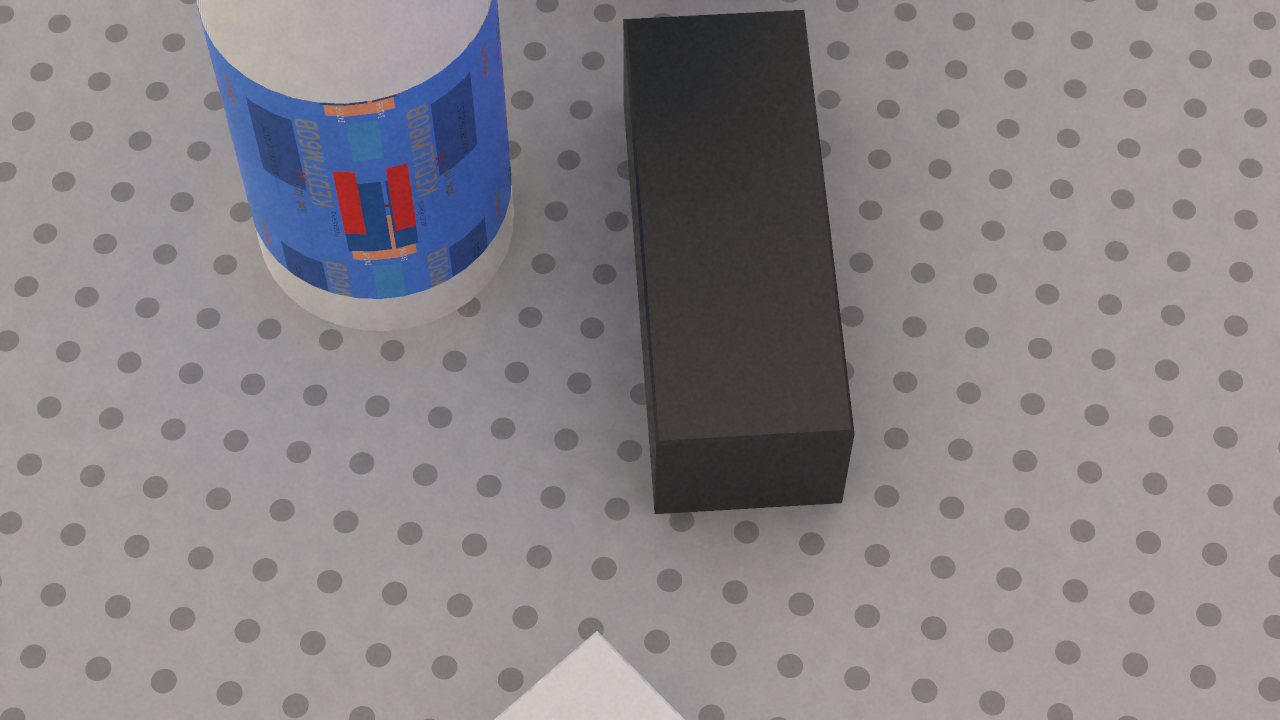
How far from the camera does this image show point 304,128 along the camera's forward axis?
48.8 centimetres

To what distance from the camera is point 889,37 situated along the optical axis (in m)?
0.598

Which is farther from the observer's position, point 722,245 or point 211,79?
point 211,79

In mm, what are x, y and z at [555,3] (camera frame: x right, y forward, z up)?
(-20, 602, 86)

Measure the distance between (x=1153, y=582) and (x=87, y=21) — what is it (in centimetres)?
28.3

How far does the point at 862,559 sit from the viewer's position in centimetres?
53.4

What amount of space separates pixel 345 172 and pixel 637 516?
10.0 centimetres

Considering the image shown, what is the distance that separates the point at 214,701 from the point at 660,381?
11.5 cm

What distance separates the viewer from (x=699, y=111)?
545 mm

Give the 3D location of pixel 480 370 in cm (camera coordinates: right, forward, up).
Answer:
(-3.6, 55.6, -0.2)

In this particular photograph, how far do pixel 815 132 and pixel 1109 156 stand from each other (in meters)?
0.082

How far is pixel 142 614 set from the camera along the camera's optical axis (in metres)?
0.528

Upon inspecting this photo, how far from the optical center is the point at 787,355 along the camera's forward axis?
0.517m

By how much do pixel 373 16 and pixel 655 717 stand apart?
0.146m

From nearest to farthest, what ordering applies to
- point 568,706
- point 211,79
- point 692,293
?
1. point 568,706
2. point 692,293
3. point 211,79

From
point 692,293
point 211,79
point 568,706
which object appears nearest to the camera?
point 568,706

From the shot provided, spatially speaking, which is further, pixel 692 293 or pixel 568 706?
pixel 692 293

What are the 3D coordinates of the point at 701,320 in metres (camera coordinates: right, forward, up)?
(0.013, 0.521, 0.008)

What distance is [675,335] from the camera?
20.45 inches

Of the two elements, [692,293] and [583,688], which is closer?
[583,688]

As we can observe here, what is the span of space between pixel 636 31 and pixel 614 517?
109 millimetres

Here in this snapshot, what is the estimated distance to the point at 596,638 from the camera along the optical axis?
49.6 cm

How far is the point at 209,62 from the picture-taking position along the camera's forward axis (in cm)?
59.4
